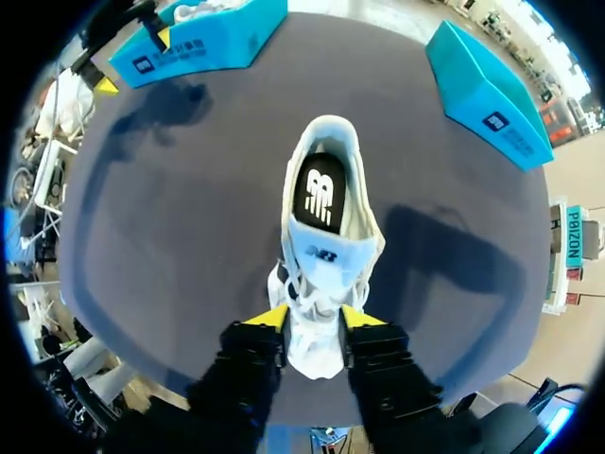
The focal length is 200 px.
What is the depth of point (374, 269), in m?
0.263
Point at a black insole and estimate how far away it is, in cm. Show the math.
Location: (318, 183)
Opposite edges: (295, 188), (344, 195)
Size in the image = sqrt((344 - 295)**2 + (195 - 188)**2) = 49 px
Physical size ~ 4.7 cm
Distance from the camera = focal length * physical size / size in the image = 200 * 4.7 / 49 = 19.2 cm
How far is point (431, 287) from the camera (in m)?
0.270
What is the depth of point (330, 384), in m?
0.245
